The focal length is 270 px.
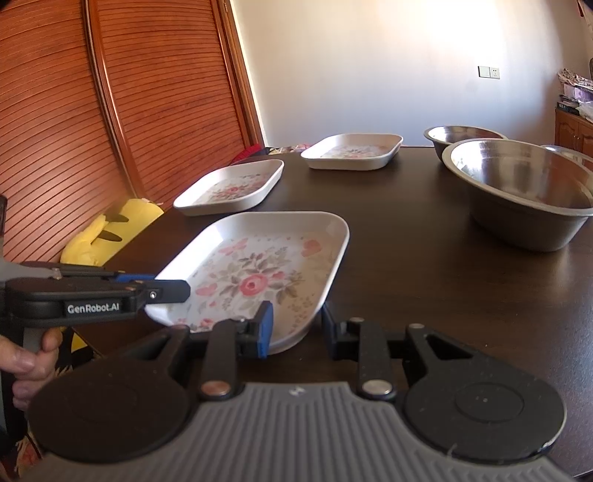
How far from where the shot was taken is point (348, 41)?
62.36 inches

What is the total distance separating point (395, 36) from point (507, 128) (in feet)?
3.474

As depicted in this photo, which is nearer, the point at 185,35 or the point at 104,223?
the point at 104,223

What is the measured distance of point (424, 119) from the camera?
1.722 meters

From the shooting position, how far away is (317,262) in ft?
0.593

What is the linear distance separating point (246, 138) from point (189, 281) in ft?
4.090

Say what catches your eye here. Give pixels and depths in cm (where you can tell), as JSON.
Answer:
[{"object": "large floral square plate", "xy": [259, 274], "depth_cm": 18.4}, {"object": "smaller steel bowl", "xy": [456, 136]}, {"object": "yellow plush toy", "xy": [108, 233], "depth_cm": 61.0}, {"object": "slatted wooden door", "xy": [93, 111], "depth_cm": 59.3}, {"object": "large steel bowl", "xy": [523, 188], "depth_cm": 21.8}]

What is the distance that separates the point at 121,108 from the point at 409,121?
1858mm

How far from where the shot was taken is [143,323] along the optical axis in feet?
0.619

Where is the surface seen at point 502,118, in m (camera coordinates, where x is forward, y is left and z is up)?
(1.431, -1.502, 0.913)

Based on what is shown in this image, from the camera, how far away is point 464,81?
1.418m

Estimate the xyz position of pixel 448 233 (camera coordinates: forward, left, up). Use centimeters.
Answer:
(20.8, -12.9, 0.7)

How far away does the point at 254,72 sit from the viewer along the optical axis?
1.990m

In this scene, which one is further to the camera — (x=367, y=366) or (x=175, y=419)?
(x=367, y=366)

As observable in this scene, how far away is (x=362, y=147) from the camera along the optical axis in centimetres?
43.7

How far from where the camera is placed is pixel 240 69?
1.147 meters

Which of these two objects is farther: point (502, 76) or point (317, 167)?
point (502, 76)

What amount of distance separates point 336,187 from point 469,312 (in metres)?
0.225
